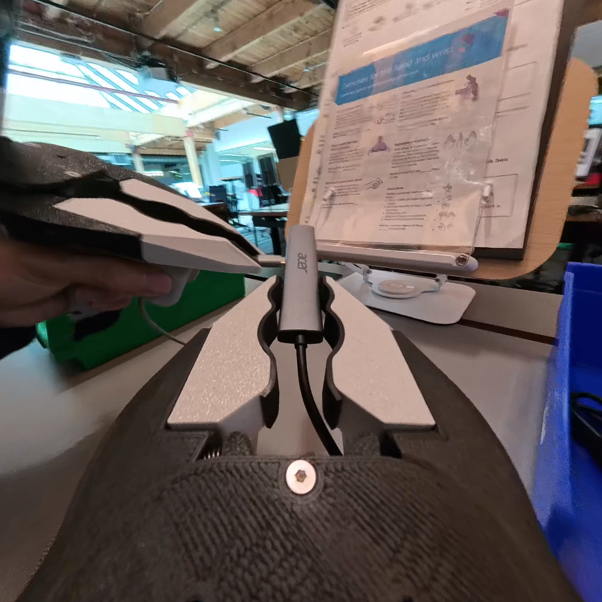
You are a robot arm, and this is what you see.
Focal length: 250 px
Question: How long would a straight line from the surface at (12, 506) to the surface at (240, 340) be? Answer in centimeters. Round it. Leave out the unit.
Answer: 24

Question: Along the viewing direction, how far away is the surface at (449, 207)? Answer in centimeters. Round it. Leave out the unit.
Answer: 30

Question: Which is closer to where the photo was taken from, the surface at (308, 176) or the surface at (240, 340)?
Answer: surface at (240, 340)

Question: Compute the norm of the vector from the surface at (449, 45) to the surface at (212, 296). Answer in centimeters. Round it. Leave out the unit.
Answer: 47

